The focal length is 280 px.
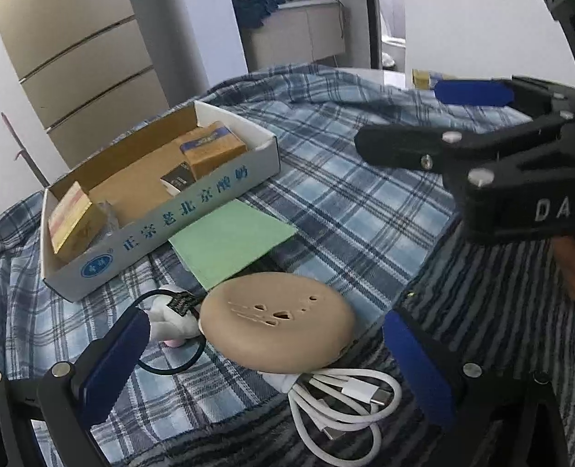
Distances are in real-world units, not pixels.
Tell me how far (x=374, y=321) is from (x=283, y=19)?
5.244ft

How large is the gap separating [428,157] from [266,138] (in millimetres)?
194

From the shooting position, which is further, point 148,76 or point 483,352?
point 148,76

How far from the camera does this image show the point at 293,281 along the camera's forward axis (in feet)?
0.54

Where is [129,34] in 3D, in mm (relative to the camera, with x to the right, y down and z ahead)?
(-600, -781, 767)

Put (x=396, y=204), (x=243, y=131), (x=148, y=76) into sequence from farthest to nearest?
(x=148, y=76), (x=243, y=131), (x=396, y=204)

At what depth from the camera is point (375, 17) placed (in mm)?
1464

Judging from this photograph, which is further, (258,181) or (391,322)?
(258,181)

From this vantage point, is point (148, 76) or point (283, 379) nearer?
point (283, 379)

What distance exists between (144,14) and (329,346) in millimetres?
1763

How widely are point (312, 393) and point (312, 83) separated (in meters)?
0.38

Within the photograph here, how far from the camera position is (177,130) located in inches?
13.75

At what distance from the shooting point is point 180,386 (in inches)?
5.69

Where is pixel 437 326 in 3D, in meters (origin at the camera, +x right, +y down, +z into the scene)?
(0.072, 0.044, 0.116)

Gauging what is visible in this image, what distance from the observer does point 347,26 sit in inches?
63.88

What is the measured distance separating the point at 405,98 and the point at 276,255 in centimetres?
24.9

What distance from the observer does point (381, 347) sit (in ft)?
0.44

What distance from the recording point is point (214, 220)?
0.721 feet

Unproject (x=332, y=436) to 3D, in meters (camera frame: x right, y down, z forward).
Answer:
(0.021, 0.085, 0.096)

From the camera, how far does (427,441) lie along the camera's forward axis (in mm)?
83

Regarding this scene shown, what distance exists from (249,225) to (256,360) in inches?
4.43

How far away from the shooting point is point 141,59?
0.87 metres

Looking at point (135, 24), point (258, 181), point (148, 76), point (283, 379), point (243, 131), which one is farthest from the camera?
point (148, 76)
